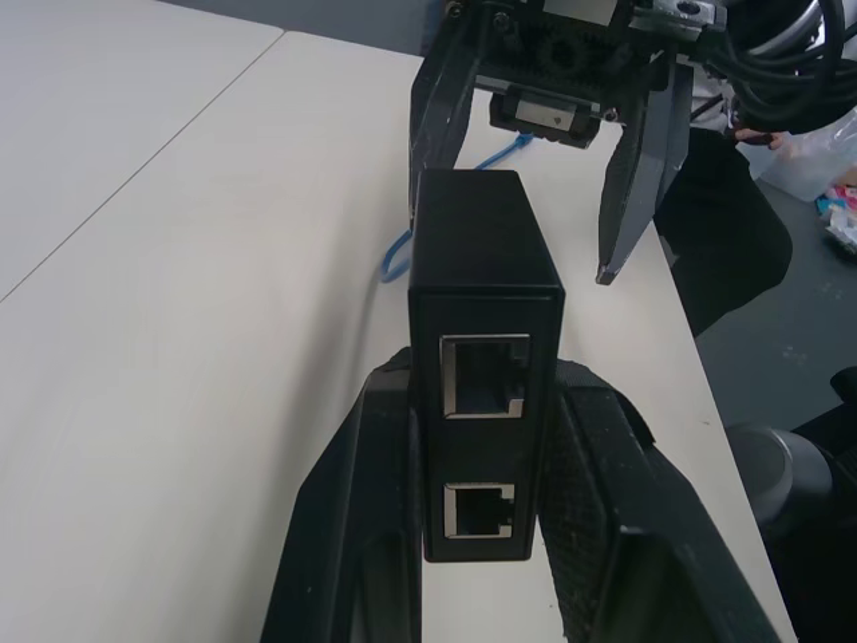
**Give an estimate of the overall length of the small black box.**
0.069 m

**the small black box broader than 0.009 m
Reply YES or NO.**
YES

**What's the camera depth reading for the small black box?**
0.068 m

